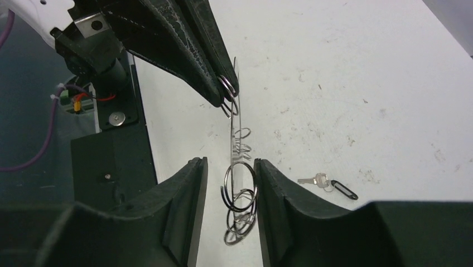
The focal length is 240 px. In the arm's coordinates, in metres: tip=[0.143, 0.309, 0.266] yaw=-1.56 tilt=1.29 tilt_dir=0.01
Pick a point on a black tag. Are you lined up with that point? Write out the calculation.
Black tag: at (343, 189)
Spot straight below the gripper: (231, 211)
Error right in the image ≈ 0.190 m
Error up in the image ≈ 0.034 m
Image right, in the arm's axes = (cos(yaw), sin(yaw)) = (cos(-1.56), sin(-1.56)) = (0.011, -1.000)
Image up, in the arm's axes = (-sin(yaw), cos(yaw)) = (1.000, 0.011)
Move = error right × image right + error up × image up = 0.190 × (0.011, -1.000) + 0.034 × (1.000, 0.011) = (0.036, -0.190) m
Goal = tip + move = (0.143, 0.309) + (0.036, -0.190) = (0.179, 0.119) m
Length of the move = √(0.036² + (-0.190)²) = 0.193 m
Lined up (within 0.02 m)? 0.193 ≥ 0.02, so no
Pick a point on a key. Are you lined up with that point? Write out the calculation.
Key: at (314, 180)
Spot straight below the gripper: (231, 211)
Error right in the image ≈ 0.142 m
Error up in the image ≈ 0.050 m
Image right, in the arm's axes = (cos(yaw), sin(yaw)) = (cos(-1.56), sin(-1.56)) = (0.011, -1.000)
Image up, in the arm's axes = (-sin(yaw), cos(yaw)) = (1.000, 0.011)
Move = error right × image right + error up × image up = 0.142 × (0.011, -1.000) + 0.050 × (1.000, 0.011) = (0.052, -0.141) m
Goal = tip + move = (0.143, 0.309) + (0.052, -0.141) = (0.195, 0.168) m
Length of the move = √(0.052² + (-0.141)²) = 0.150 m
Lined up (within 0.02 m)? 0.150 ≥ 0.02, so no
